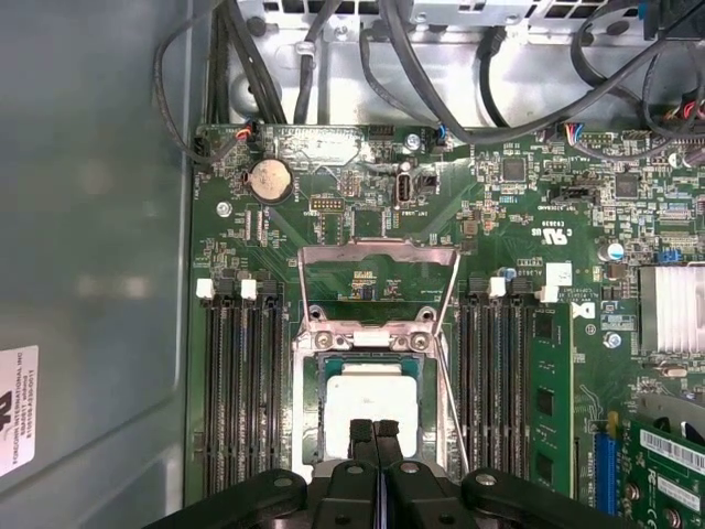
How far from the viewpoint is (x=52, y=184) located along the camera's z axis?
115mm

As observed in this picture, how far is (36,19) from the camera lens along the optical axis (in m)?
0.10

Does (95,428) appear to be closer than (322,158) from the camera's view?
Yes

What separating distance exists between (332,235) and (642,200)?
15.9 centimetres

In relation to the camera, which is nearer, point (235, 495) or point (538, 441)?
point (235, 495)

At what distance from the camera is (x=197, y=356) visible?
0.702ft

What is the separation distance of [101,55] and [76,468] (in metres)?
0.13

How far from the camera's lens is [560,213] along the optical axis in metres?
0.22

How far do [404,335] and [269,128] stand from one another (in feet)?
0.41

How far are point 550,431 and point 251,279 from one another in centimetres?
15.6

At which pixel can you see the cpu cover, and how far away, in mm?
[377, 254], 211 mm

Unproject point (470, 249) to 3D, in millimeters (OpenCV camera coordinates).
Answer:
(60, -10, 219)

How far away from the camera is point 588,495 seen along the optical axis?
21.2 cm

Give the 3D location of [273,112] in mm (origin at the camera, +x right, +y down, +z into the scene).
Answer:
(-41, -84, 233)

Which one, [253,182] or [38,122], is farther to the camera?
[253,182]

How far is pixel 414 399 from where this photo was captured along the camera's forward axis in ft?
0.68

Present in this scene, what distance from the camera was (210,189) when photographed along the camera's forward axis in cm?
22.0

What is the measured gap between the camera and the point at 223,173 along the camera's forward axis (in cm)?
22.0
